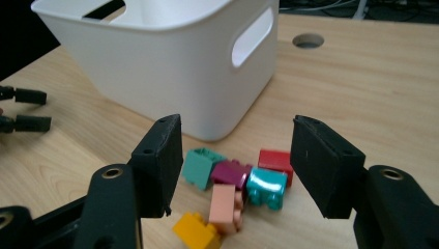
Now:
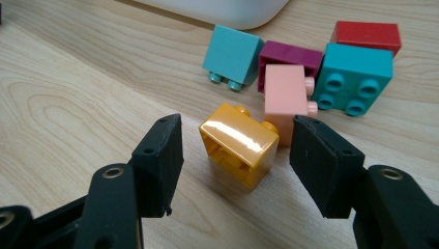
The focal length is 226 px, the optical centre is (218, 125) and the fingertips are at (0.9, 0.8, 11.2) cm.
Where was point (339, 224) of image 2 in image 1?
out of view
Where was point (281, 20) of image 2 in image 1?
[239, 130]
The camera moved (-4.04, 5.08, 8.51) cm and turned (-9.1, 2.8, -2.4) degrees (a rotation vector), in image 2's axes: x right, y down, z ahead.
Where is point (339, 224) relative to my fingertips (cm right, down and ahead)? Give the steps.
Match in image 1: out of view, so can't triangulate
Depth by eye ≈ 10.3 cm
Right of the camera = (x - centre x) * depth / focal length = (339 - 218) * 10.3 / 226 = 5.5 cm
Down from the camera = (y - centre y) * depth / focal length = (224 - 125) * 10.3 / 226 = 4.5 cm
From the fingertips = (right, down, depth) - fingertips = (5.5, 4.5, 10.3) - (0.9, 0.8, 11.2) = (4.6, 3.7, -0.9) cm
Would closing now pinch that exact spot? no
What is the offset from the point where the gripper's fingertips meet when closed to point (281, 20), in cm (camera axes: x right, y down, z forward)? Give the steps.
Match in image 1: (239, 130)
Lens distortion: small
Without the rotation = (239, 130) rotated by (9.1, -2.8, 2.4) degrees = (229, 95)
Parallax in y = 95 - 20 = 75 px
Pixels from centre = 95 - 125 = -30 px
Depth = (focal length * move down - pixels from centre * move ahead) / parallax = (226 * 5.08 - (-30) * 8.51) / 75 = (1148.08 - (-255.3)) / 75 = 1403.38 / 75 = 18.7 cm
Right of the camera = (x - centre x) * depth / focal length = (281 - 218) * 18.7 / 226 = 5.2 cm
Down from the camera = (y - centre y) * depth / focal length = (20 - 125) * 18.7 / 226 = -8.7 cm
From the fingertips = (right, down, depth) - fingertips = (5.2, -8.7, 18.7) - (0.9, 0.8, 11.2) = (4.3, -9.5, 7.5) cm
Would closing now pinch that exact spot? no
